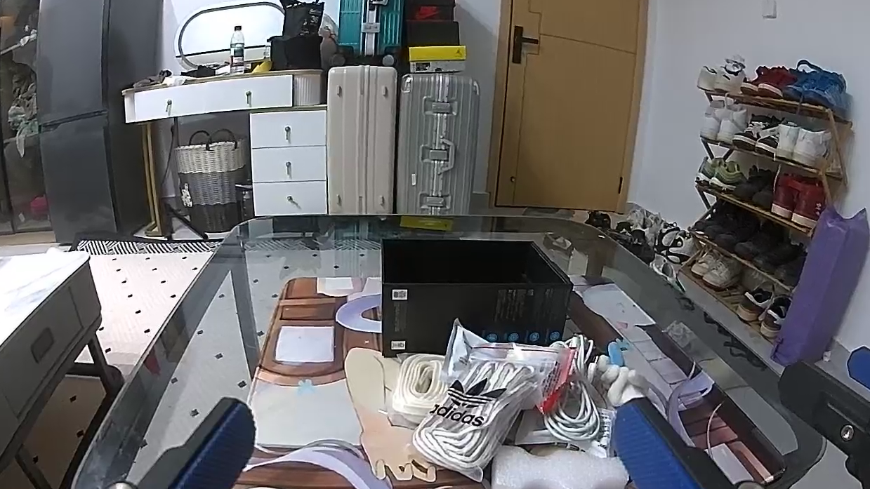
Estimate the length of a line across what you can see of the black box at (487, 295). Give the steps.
Real size: about 17.3 cm
Edge pixels: (382, 297), (569, 295)
Size in pixels = sqrt((569 - 382)^2 + (297 - 295)^2) = 187 px
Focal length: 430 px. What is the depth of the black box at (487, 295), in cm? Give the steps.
Distance = focal length * real size / size in pixels = 430 * 17.3 / 187 = 39.8 cm
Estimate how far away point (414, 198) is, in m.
1.911
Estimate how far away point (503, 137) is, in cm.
233.4
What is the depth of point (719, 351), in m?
0.423
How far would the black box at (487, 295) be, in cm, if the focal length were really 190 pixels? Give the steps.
Distance = focal length * real size / size in pixels = 190 * 17.3 / 187 = 17.6 cm
